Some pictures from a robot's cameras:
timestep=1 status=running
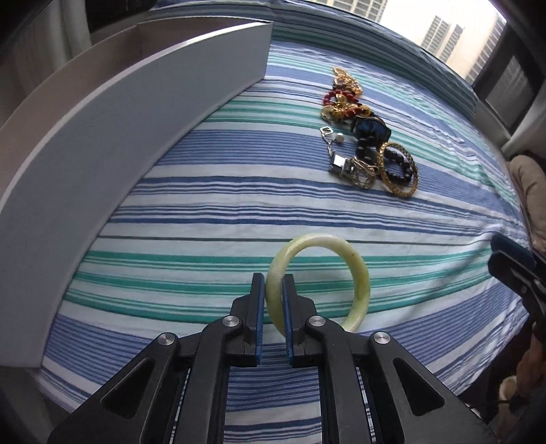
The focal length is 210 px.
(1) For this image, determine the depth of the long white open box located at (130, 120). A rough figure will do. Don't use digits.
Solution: Twelve centimetres
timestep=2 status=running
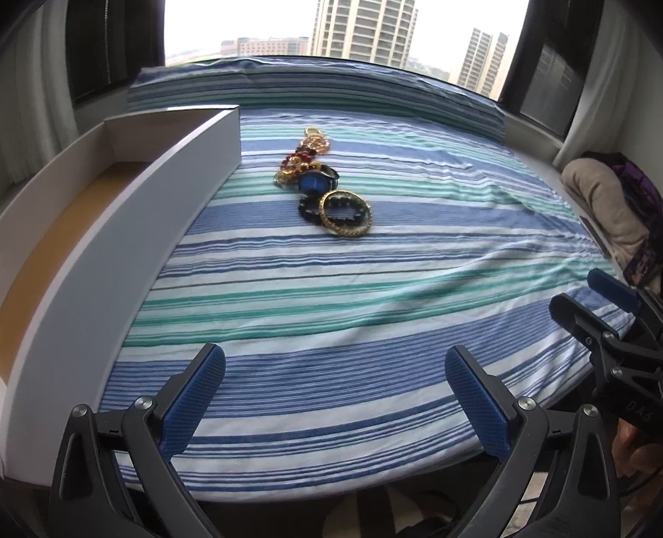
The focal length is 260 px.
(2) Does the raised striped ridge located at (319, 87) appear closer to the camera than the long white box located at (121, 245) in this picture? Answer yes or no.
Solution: No
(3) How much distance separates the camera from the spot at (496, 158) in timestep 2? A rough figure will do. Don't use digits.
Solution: Sixty-one centimetres
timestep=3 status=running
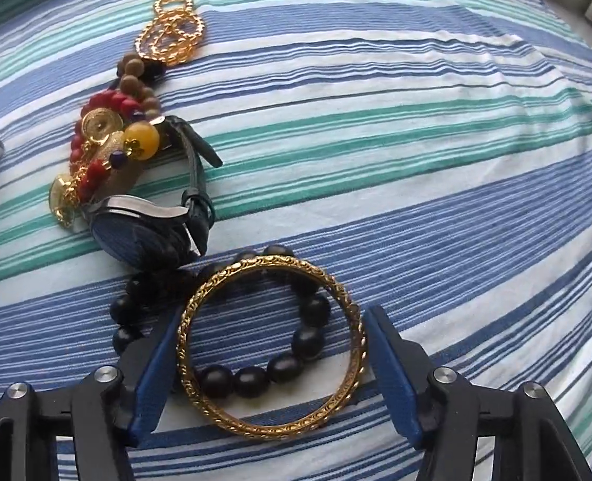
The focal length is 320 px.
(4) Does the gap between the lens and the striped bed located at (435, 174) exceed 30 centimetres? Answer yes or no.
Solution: No
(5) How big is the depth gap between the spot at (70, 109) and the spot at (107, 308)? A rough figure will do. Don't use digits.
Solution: Four centimetres
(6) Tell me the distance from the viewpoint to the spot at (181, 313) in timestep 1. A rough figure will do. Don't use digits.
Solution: Thirteen centimetres
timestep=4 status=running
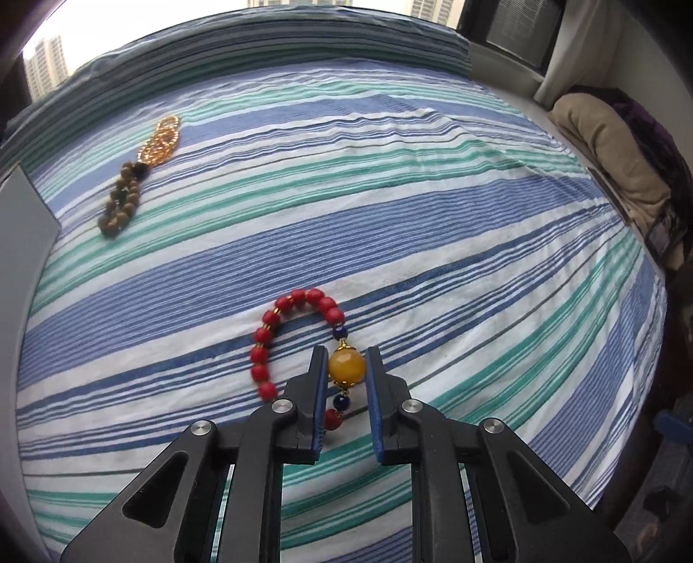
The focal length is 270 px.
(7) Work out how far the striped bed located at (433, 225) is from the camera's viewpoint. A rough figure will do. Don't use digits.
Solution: Nineteen centimetres
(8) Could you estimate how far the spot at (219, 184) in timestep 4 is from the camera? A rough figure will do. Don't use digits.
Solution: Nineteen centimetres
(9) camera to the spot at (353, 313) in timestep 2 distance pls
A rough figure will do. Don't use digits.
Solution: Twenty-five centimetres
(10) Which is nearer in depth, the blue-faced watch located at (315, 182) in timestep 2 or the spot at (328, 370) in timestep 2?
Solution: The spot at (328, 370) in timestep 2
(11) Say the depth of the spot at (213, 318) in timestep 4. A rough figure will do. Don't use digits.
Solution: Fourteen centimetres
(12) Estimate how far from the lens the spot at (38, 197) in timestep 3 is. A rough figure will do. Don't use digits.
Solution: Fourteen centimetres
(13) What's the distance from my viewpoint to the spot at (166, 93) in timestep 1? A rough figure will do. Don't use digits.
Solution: Fourteen centimetres
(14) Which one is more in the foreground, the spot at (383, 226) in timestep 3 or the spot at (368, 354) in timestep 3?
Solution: The spot at (368, 354) in timestep 3
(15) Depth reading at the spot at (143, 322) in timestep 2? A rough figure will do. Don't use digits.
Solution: Twenty centimetres
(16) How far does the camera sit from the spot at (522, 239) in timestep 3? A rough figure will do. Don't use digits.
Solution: Fifteen centimetres
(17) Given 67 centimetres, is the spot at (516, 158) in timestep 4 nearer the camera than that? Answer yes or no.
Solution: Yes
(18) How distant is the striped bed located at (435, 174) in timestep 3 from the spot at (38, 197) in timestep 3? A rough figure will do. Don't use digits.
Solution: Twenty-two centimetres
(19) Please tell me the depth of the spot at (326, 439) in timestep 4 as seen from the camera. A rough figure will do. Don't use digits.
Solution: Twelve centimetres
